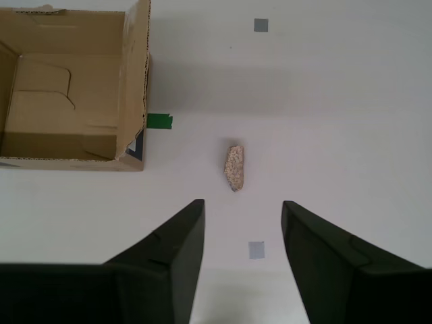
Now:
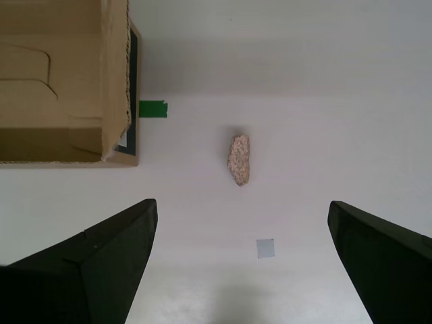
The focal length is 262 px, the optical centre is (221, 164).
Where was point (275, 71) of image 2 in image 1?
[268, 92]
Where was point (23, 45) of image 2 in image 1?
[48, 62]
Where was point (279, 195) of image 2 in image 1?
[270, 201]
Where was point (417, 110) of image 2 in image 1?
[392, 130]
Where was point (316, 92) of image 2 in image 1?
[304, 111]
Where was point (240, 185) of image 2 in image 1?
[235, 190]
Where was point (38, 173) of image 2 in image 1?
[51, 174]
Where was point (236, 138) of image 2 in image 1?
[232, 148]
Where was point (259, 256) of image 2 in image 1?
[251, 258]
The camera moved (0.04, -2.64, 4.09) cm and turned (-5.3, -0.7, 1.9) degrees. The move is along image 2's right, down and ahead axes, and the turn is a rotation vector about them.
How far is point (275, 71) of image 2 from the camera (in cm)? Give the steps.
Match in image 1: (268, 92)
Lens distortion: small
Corrected for the turn = (268, 92) rotated by (5.3, 0.7, -1.9) degrees = (270, 63)
Shift in y = 63 - 71 = -8 px, too small to triangulate
Estimated depth ≈ 38.8 cm
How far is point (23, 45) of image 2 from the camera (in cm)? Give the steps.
Match in image 1: (48, 62)
Lens distortion: too large to triangulate
Estimated depth ≈ 38.9 cm
